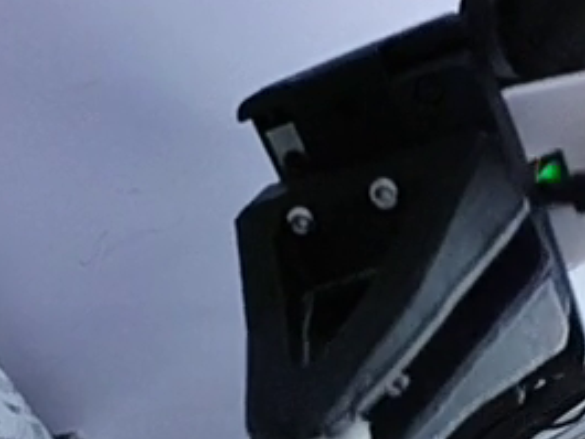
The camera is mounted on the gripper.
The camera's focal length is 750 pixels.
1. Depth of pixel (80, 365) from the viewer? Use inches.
28.7 inches
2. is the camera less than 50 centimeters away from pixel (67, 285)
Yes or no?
no
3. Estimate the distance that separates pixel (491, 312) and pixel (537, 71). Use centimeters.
10.3 centimeters
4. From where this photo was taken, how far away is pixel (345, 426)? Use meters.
0.118 meters
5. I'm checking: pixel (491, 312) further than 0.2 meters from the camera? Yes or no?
no
